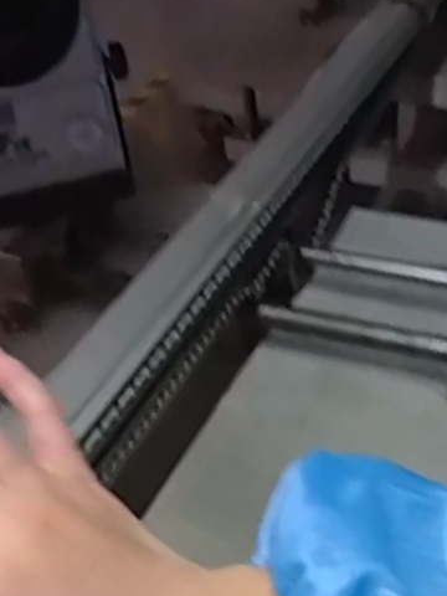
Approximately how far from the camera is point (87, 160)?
749mm

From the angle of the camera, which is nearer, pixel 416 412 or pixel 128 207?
pixel 416 412

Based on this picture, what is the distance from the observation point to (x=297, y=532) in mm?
311

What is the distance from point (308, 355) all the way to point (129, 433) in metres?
0.197

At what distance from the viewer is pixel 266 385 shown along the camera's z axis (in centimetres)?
67.2

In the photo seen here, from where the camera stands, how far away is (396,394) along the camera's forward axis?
2.144 ft

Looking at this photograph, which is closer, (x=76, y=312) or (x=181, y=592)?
(x=181, y=592)

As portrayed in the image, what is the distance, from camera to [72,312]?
0.785 metres

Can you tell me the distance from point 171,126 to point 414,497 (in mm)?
1923

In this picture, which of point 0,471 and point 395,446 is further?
point 395,446

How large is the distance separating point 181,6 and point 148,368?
177.5 cm

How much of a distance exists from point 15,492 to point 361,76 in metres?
0.825

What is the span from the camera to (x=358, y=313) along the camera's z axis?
0.771 m

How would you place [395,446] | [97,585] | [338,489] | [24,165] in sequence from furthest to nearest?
1. [24,165]
2. [395,446]
3. [338,489]
4. [97,585]

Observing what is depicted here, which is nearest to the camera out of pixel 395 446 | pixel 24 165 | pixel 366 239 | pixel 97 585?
pixel 97 585

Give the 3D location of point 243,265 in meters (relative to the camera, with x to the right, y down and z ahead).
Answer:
(0.015, -0.023, 0.651)

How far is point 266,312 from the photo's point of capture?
70.1cm

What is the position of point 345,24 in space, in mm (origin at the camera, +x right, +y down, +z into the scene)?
(145, -324, 1085)

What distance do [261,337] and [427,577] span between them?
393 millimetres

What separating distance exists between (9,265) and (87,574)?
1.588ft

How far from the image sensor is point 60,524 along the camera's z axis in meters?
0.307

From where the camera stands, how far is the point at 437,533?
1.125 feet

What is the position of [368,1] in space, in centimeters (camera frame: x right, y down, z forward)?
(16.4, -33.4, 103.6)
